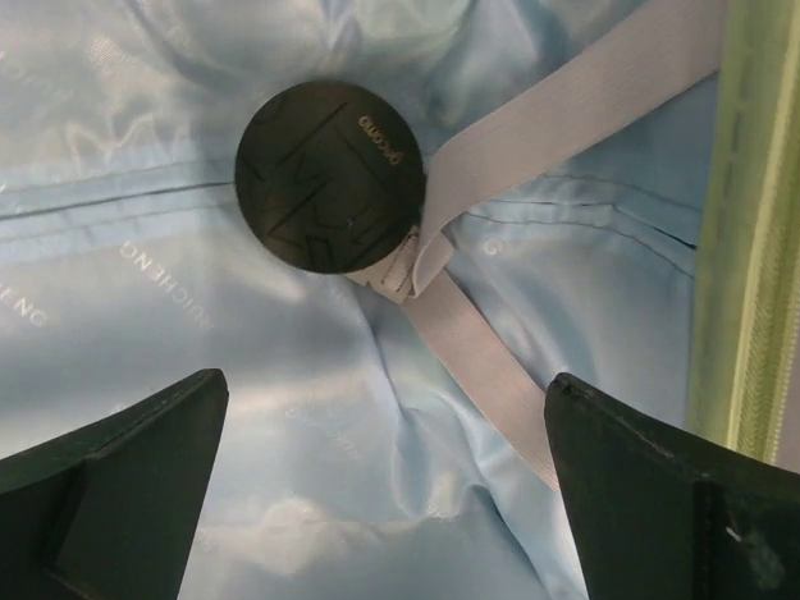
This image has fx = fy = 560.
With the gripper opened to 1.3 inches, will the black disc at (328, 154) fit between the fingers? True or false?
False.
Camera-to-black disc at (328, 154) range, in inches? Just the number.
7.0
